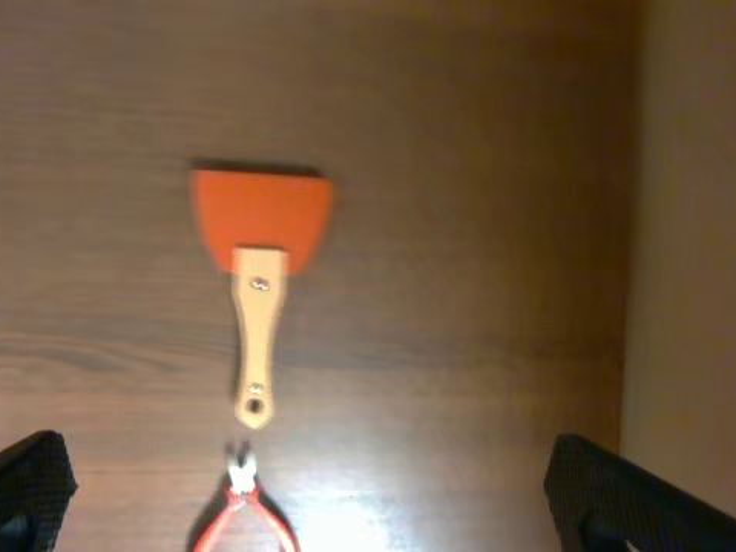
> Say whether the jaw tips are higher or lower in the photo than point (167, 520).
higher
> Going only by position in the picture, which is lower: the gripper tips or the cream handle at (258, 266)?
the gripper tips
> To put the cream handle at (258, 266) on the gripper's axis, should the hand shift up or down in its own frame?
down
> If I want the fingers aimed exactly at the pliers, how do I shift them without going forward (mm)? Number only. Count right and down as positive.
(-47, 222)
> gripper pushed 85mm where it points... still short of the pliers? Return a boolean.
true
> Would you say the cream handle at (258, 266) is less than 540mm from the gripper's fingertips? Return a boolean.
true
